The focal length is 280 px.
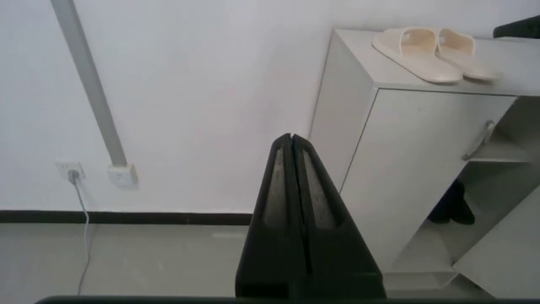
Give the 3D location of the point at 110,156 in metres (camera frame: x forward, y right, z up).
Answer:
(0.844, -0.488, -0.005)

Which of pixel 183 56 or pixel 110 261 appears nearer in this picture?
pixel 183 56

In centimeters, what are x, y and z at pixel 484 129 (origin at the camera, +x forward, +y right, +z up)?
(51.0, 40.2, 4.7)

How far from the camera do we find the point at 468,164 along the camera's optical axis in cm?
88.0

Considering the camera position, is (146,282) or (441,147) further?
(146,282)

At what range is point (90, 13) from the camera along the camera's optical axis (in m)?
0.617

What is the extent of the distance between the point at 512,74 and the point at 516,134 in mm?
340

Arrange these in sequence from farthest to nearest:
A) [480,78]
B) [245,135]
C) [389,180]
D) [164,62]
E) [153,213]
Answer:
[153,213]
[245,135]
[164,62]
[389,180]
[480,78]

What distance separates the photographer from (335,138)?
626mm

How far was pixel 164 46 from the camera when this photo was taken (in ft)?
2.192

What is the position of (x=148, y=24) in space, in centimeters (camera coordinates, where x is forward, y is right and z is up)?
(63.6, -27.8, 30.3)

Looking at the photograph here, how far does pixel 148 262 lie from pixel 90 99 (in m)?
0.604

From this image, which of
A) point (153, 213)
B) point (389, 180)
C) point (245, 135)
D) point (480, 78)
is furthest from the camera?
point (153, 213)

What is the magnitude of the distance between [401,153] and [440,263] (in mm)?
665

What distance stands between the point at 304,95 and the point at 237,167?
0.333m

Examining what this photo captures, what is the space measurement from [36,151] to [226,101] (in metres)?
0.621

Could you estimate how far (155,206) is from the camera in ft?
3.392

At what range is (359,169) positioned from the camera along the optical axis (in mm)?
540

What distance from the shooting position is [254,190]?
0.971 metres

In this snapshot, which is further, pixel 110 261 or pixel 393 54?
pixel 110 261

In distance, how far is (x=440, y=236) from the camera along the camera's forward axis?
1015 mm

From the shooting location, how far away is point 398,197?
622 millimetres

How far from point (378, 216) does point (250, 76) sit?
0.480 m
